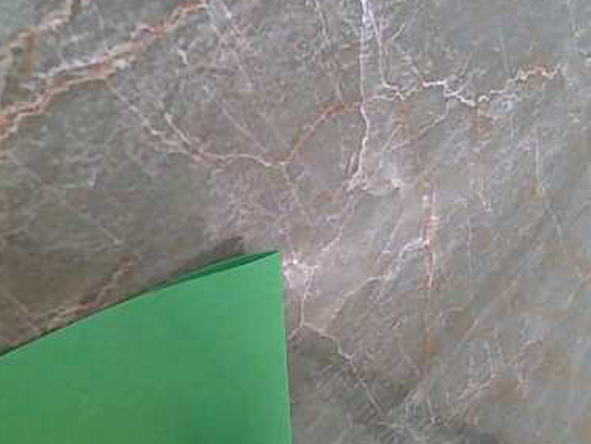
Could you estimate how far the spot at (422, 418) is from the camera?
13 cm.

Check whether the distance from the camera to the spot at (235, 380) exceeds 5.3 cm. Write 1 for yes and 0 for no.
1

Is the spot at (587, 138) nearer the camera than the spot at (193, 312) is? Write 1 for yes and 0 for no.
0

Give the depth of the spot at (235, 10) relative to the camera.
8 cm.

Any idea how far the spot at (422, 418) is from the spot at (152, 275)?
8 cm.

